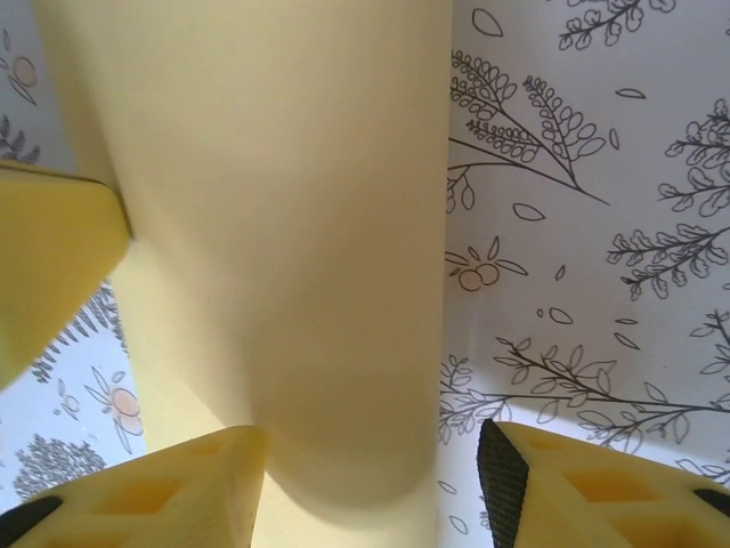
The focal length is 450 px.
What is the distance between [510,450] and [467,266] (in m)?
0.039

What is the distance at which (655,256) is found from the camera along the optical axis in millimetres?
87

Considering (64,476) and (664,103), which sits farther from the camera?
(64,476)

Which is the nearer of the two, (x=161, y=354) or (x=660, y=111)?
(x=660, y=111)

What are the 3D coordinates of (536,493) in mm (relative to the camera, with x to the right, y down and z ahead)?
(25, 33, 67)

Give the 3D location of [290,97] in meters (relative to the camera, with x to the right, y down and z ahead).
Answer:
(-0.016, -0.035, 0.089)

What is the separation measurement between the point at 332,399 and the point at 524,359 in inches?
1.82

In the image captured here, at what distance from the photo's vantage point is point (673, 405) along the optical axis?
0.307ft

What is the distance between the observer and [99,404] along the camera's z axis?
0.148 metres

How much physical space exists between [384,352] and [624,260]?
0.176 ft

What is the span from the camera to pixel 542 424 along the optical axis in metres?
0.104

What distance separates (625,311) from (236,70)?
0.308 feet

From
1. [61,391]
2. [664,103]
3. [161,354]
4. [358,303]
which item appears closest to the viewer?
[664,103]

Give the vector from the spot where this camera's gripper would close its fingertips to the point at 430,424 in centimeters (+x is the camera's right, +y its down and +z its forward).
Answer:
(1.4, 0.2, 1.7)

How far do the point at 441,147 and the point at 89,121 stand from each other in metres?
0.085

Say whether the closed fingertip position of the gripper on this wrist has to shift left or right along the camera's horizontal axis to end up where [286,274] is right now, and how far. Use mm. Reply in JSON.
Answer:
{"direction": "left", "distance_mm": 20}

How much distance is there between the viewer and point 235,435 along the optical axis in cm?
8.2

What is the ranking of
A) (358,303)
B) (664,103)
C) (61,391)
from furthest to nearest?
(61,391) → (358,303) → (664,103)

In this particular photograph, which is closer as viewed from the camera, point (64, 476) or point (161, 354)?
point (161, 354)

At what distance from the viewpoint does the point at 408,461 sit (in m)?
0.113

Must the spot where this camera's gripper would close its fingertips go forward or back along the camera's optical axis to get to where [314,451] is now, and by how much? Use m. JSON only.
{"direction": "forward", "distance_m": 0.022}

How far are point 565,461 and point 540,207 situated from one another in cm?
4.8

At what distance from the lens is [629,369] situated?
94 millimetres

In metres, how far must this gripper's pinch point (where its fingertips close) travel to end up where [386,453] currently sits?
0.022

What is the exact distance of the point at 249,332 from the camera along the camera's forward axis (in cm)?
10.9

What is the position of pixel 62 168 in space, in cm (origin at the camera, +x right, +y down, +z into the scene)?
(-8.6, -2.9, 12.3)

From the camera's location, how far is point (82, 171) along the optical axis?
11.7 centimetres
